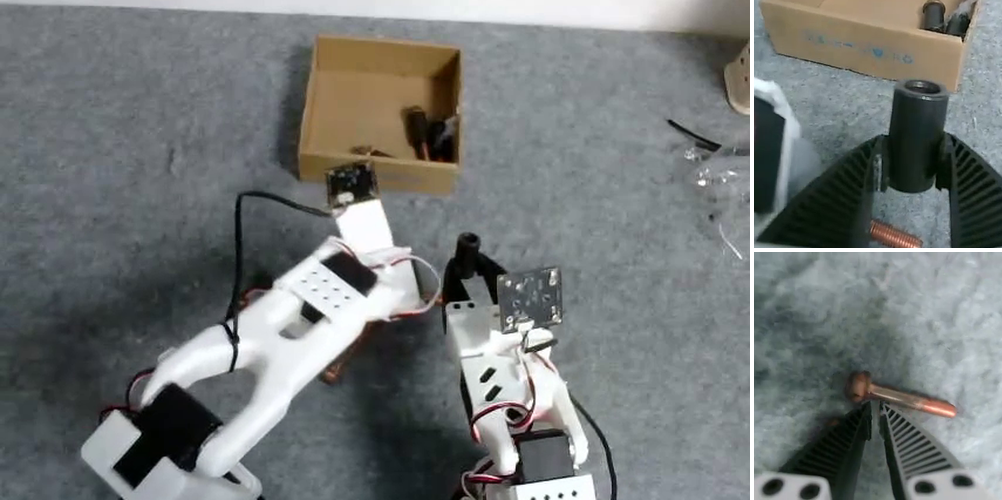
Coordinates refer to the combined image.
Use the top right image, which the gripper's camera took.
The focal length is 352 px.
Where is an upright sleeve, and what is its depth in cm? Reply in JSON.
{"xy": [917, 116], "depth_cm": 11.7}
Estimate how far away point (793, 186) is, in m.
0.112
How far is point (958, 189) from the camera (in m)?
0.099
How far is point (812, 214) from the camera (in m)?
0.085
